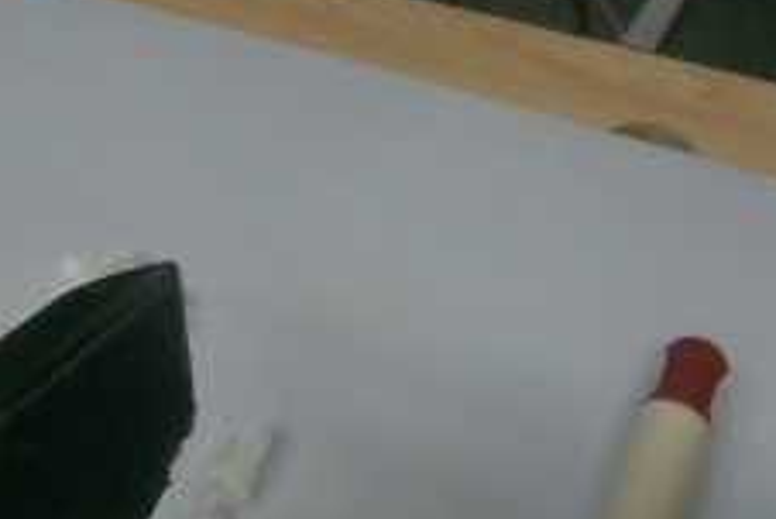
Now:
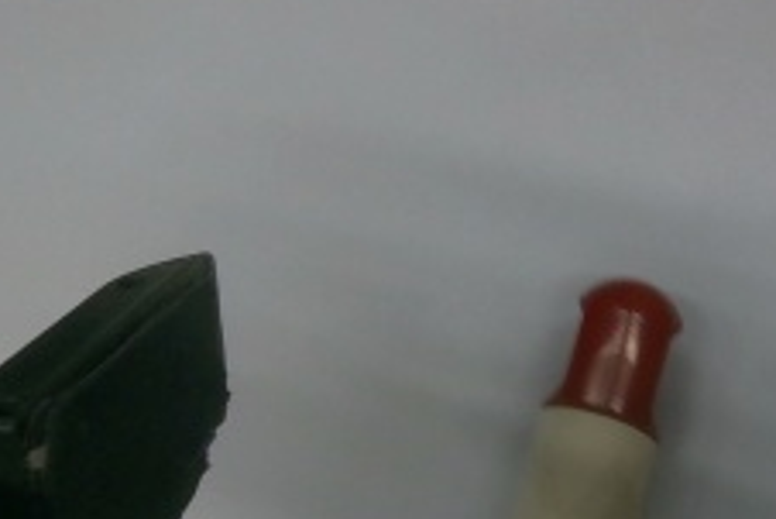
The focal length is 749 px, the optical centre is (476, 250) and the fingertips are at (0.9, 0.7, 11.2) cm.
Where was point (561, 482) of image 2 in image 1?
[648, 447]
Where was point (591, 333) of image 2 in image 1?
[674, 364]
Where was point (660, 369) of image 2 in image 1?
[713, 398]
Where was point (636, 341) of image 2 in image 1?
[702, 374]
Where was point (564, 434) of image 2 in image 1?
[656, 416]
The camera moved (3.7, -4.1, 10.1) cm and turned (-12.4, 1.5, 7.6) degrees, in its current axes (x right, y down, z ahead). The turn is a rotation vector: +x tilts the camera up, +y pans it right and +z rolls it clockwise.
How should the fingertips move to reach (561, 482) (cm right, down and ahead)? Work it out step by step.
Match in image 1: (648, 447)
Lens distortion: small
Corrected for the turn = (648, 447) rotated by (12.4, -1.5, -7.6) degrees = (636, 258)
Shift in y = 258 - 482 = -224 px
Pixels from centre = 258 - 250 = 8 px
Depth = (focal length * move down - pixels from centre * move ahead) / shift = (749 * (-4.1) - 8 * 10.1) / (-224) = (-3070.9 - 80.8) / (-224) = -3151.7 / (-224) = 14.1 cm
Right of the camera = (x - centre x) * depth / focal length = (561 - 476) * 14.1 / 749 = 1.6 cm
Down from the camera = (y - centre y) * depth / focal length = (482 - 250) * 14.1 / 749 = 4.4 cm
From the fingertips = (right, down, depth) - fingertips = (1.6, 4.4, 14.1) - (0.9, 0.7, 11.2) = (0.7, 3.7, 2.9) cm
Between the fingers? no
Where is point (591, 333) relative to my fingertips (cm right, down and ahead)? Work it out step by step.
Match in image 1: (674, 364)
Lens distortion: small
Corrected for the turn = (674, 364) rotated by (12.4, -1.5, -7.6) degrees = (655, 176)
Shift in y = 176 - 333 = -157 px
Pixels from centre = 176 - 250 = -74 px
Depth = (focal length * move down - pixels from centre * move ahead) / shift = (749 * (-4.1) - (-74) * 10.1) / (-157) = (-3070.9 - (-747.4)) / (-157) = -2323.5 / (-157) = 14.8 cm
Right of the camera = (x - centre x) * depth / focal length = (591 - 476) * 14.8 / 749 = 2.3 cm
Down from the camera = (y - centre y) * depth / focal length = (333 - 250) * 14.8 / 749 = 1.6 cm
From the fingertips = (right, down, depth) - fingertips = (2.3, 1.6, 14.8) - (0.9, 0.7, 11.2) = (1.4, 0.9, 3.6) cm
Between the fingers? no
